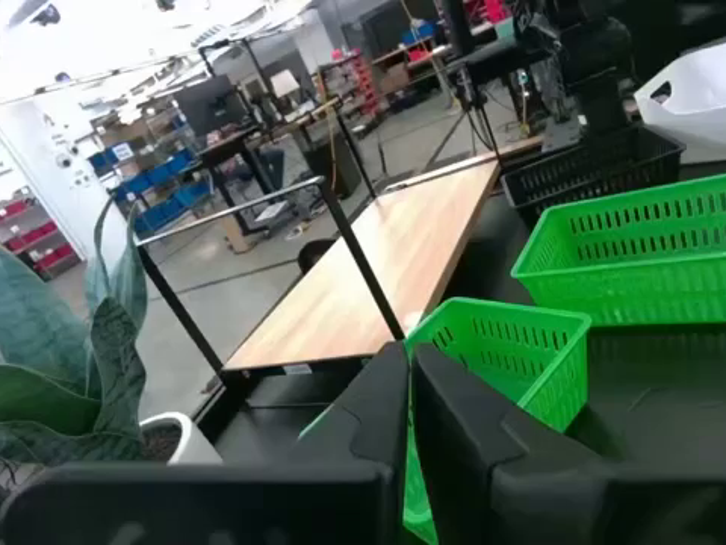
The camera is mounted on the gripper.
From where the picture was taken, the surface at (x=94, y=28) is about 4.10 m away.
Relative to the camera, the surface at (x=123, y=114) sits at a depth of 4.29 m.
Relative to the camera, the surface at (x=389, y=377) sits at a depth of 0.08 m.
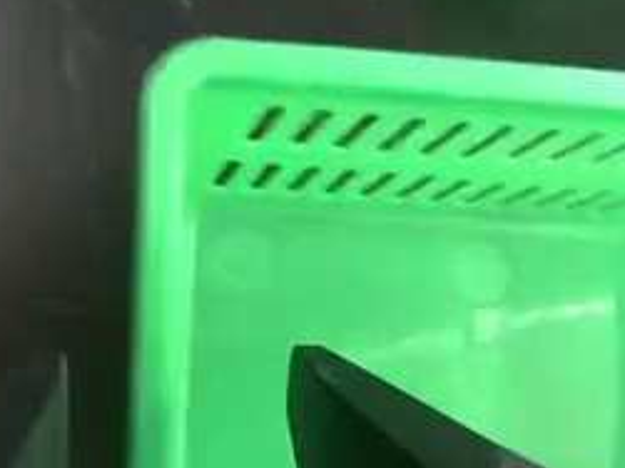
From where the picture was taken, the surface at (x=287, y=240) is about 0.16 m away.
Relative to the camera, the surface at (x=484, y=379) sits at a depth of 0.17 m.
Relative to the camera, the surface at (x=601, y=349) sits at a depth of 0.18 m.
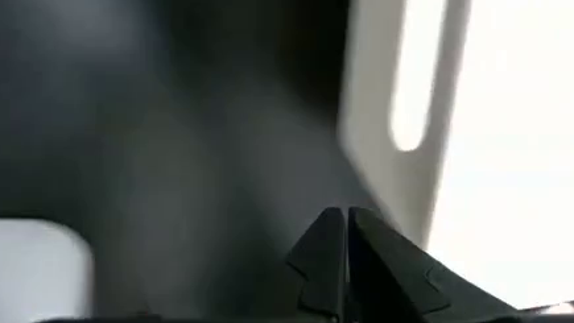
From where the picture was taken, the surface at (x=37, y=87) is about 0.19 m away.
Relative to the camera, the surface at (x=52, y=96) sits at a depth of 0.19 m.
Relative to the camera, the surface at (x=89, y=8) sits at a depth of 0.18 m.
